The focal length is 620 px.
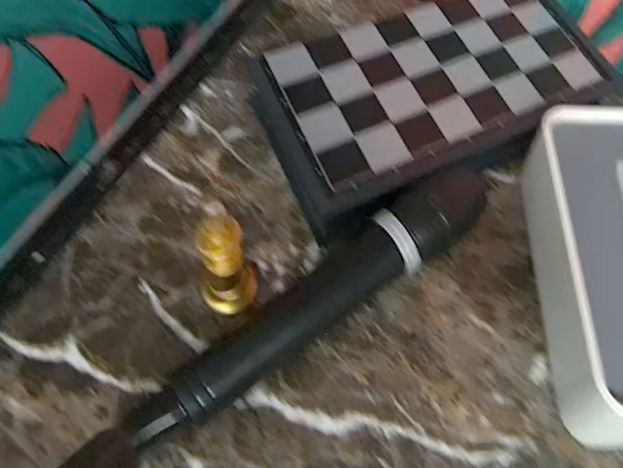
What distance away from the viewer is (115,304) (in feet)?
1.262

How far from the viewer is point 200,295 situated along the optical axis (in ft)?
1.260

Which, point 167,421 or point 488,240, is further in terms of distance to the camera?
point 488,240

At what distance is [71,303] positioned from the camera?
1.268 ft

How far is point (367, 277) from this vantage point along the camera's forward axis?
14.02 inches

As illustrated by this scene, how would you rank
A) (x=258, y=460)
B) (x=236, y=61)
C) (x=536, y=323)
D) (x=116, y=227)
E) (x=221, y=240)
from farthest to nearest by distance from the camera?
(x=236, y=61) → (x=116, y=227) → (x=536, y=323) → (x=258, y=460) → (x=221, y=240)

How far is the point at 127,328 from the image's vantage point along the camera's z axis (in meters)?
0.379

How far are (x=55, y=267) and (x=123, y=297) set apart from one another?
4.4cm

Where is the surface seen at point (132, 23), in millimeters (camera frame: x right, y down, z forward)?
(-124, -143, 454)

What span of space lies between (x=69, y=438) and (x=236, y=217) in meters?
0.134

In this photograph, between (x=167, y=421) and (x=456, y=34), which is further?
(x=456, y=34)

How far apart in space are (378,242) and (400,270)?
0.79 inches

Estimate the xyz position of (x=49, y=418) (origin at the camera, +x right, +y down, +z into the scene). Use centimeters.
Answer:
(-12.4, 8.0, 36.0)

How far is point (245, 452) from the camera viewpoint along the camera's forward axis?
348 mm

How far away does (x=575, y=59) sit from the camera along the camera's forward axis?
42.3 centimetres

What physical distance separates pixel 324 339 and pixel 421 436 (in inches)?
2.85

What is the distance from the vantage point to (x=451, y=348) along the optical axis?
36.9cm

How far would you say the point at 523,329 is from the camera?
1.222 ft

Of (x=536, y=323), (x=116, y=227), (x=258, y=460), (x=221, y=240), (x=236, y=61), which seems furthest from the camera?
(x=236, y=61)

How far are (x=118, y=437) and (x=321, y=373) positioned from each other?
10.37 inches

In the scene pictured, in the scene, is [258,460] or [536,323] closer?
[258,460]

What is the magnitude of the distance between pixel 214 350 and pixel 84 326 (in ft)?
0.276

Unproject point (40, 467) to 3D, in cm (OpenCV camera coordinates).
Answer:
(-12.3, 9.9, 35.0)
